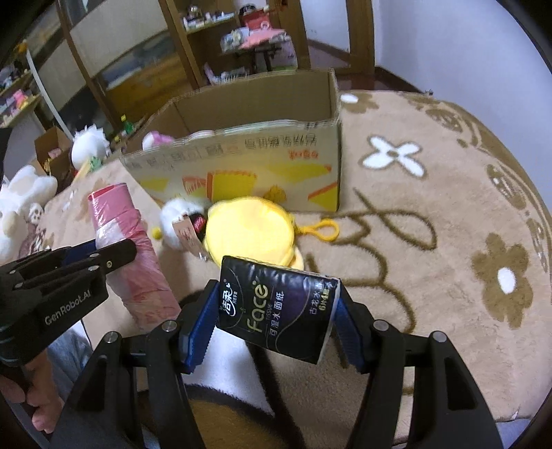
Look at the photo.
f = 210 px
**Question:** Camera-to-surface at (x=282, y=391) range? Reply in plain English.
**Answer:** Estimated at 0.142 meters.

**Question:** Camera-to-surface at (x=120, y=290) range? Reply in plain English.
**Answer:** Estimated at 0.140 meters.

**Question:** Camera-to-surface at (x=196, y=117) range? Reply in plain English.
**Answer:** Estimated at 0.287 meters.

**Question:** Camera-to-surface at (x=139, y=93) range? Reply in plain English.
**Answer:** Estimated at 1.009 meters.

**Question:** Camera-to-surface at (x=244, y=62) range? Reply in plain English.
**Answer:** Estimated at 1.134 meters.

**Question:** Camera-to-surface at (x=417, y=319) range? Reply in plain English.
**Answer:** Estimated at 0.146 meters.

